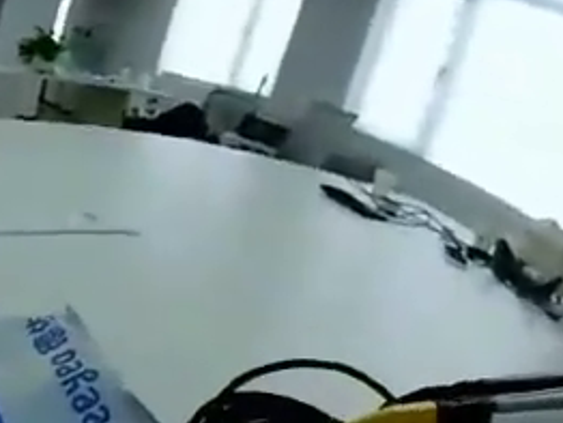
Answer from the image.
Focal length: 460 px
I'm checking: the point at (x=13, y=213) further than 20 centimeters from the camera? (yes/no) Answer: Yes.
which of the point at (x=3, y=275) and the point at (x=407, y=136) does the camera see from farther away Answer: When the point at (x=3, y=275) and the point at (x=407, y=136) are compared by camera distance, the farther is the point at (x=407, y=136).
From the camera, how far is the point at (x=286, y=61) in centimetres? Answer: The camera is separated from the point at (x=286, y=61) by 318.3 centimeters.
